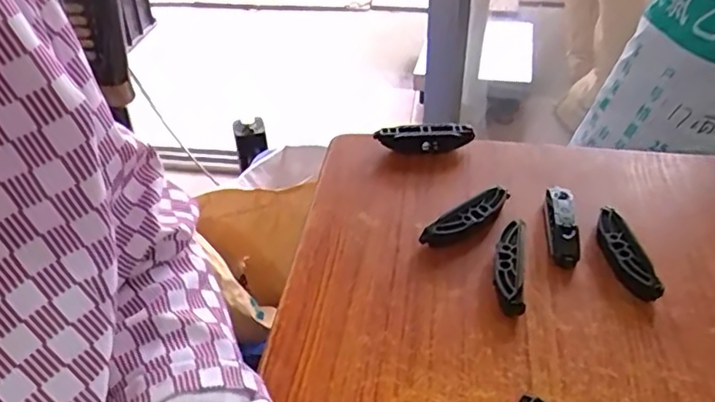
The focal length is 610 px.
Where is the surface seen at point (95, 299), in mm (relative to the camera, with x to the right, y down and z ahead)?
(-94, 35, 219)

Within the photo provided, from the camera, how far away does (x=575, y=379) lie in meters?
0.347

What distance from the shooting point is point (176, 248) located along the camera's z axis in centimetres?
30.4

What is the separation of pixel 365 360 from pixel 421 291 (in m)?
0.064

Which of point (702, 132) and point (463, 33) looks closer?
point (702, 132)

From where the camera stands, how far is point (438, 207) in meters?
0.452

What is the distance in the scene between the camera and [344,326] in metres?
0.379

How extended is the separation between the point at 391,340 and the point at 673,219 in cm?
24.6

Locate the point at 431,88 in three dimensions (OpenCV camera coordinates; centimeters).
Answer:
(15.6, -23.8, 129.2)

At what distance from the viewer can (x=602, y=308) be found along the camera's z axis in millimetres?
384

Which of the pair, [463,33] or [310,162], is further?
[463,33]

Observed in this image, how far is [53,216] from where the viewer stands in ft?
0.685

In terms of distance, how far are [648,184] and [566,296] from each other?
140mm

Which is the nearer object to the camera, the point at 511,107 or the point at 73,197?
the point at 73,197

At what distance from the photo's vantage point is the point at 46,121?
0.197 metres

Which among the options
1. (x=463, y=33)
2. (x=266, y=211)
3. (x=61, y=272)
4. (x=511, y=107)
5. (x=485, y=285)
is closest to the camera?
(x=61, y=272)

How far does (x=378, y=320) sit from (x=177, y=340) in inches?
5.68

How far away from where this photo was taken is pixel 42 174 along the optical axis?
203 mm

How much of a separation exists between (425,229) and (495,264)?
0.053 metres

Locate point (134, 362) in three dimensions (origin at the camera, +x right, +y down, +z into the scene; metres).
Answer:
(-0.097, 0.070, 0.265)

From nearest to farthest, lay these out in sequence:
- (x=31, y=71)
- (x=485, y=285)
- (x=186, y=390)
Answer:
(x=31, y=71) < (x=186, y=390) < (x=485, y=285)

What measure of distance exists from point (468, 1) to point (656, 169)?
2.445 ft

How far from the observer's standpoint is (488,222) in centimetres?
43.2
